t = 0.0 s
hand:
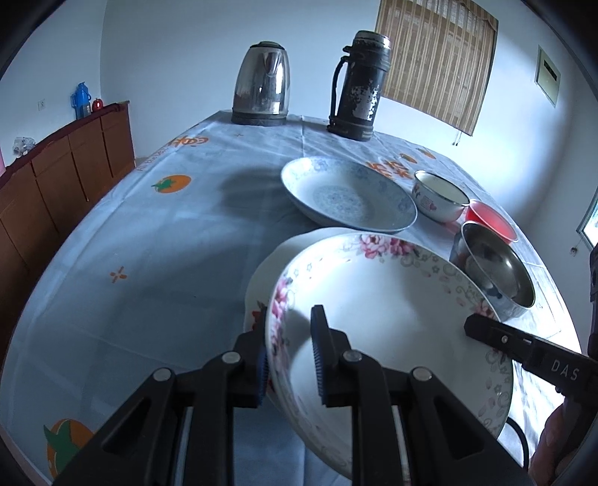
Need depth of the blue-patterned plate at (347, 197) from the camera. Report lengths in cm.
29.9
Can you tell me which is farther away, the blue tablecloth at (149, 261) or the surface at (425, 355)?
blue tablecloth at (149, 261)
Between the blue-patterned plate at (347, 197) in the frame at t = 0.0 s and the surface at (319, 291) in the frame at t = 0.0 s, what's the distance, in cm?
19.1
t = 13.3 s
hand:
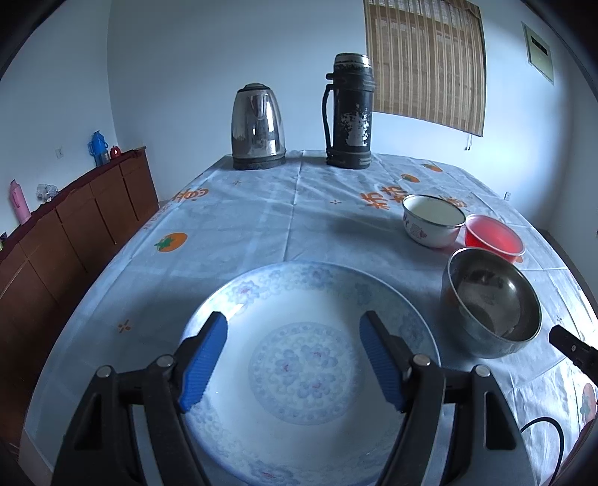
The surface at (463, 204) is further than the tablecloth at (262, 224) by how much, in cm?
6.5
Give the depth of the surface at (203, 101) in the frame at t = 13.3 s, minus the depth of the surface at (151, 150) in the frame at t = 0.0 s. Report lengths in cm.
-30.2
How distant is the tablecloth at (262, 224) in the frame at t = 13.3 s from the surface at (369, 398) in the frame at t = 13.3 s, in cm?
29.0
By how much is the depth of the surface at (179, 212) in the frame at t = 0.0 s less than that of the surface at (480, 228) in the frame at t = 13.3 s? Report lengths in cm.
4.5
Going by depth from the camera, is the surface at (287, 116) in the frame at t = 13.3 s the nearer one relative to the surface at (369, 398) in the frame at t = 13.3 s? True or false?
False.
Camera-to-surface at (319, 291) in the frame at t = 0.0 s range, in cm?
14.9
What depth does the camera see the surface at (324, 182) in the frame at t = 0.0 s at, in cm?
31.6
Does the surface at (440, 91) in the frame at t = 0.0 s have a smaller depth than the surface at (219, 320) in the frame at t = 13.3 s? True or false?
False.
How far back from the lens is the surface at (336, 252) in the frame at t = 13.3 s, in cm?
29.6
